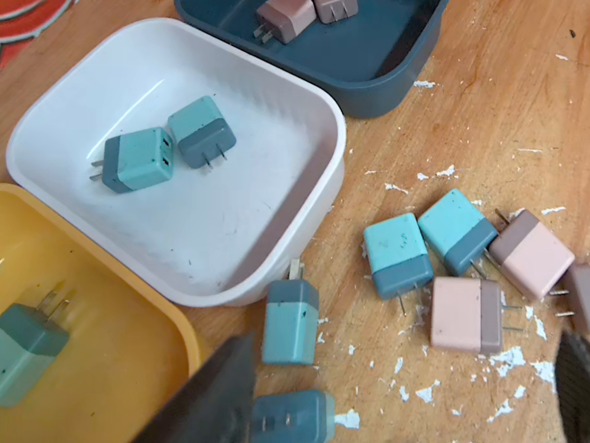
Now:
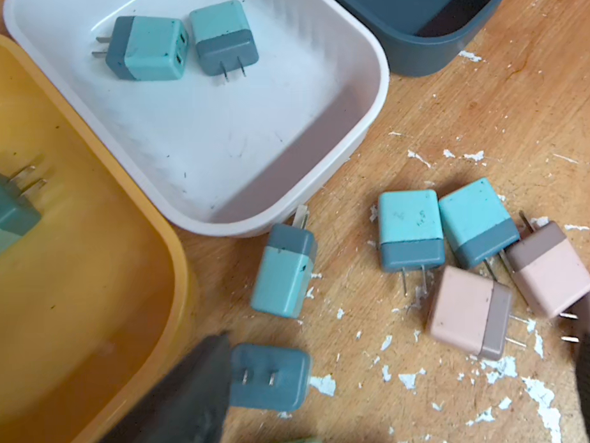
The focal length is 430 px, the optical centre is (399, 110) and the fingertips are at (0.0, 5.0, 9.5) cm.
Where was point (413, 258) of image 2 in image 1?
[403, 278]
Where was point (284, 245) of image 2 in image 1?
[282, 298]
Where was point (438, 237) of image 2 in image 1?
[423, 253]
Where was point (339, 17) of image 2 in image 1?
[294, 85]
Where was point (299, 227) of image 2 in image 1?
[294, 279]
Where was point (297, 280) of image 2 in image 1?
[300, 326]
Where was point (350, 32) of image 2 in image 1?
[307, 95]
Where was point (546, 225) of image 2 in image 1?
[519, 215]
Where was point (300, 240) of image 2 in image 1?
[296, 289]
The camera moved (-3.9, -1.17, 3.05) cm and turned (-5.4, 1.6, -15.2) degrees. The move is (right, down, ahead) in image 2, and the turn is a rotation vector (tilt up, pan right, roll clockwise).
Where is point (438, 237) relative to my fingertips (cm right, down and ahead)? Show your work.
In image 1: (423, 253)
Lens distortion: small
Corrected for the turn = (423, 253) rotated by (5.4, -1.6, 15.2) degrees = (379, 209)
Parallax in x = 379 − 438 = -59 px
Pixels from centre = 379 − 399 = -20 px
Depth = (focal length × move right − pixels from centre × move ahead) ÷ parallax = (430 × (-3.9) − (-20) × 3.05) ÷ (-59) = (-1677 − (-61)) ÷ (-59) = -1616 ÷ (-59) = 27.4 cm
Right of the camera ≈ 2.5 cm
Down from the camera ≈ 7.6 cm
Offset = (right, down, depth) − fingertips = (2.5, 7.6, 27.4) − (0.0, 5.0, 9.5) = (2.5, 2.6, 17.9) cm
If I closed now, would that point be between the fingertips? no
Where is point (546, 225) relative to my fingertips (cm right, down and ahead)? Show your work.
In image 1: (519, 215)
Lens distortion: small
Corrected for the turn = (519, 215) rotated by (5.4, -1.6, 15.2) degrees = (478, 198)
Parallax in x = 478 − 546 = -68 px
Pixels from centre = 478 − 399 = 79 px
Depth = (focal length × move right − pixels from centre × move ahead) ÷ parallax = (430 × (-3.9) − 79 × 3.05) ÷ (-68) = (-1677 − 240.95) ÷ (-68) = -1917.95 ÷ (-68) = 28.2 cm
Right of the camera ≈ 9.7 cm
Down from the camera ≈ 7.1 cm
Offset = (right, down, depth) − fingertips = (9.7, 7.1, 28.2) − (0.0, 5.0, 9.5) = (9.7, 2.1, 18.7) cm
If I closed now, would that point be between the fingertips? no
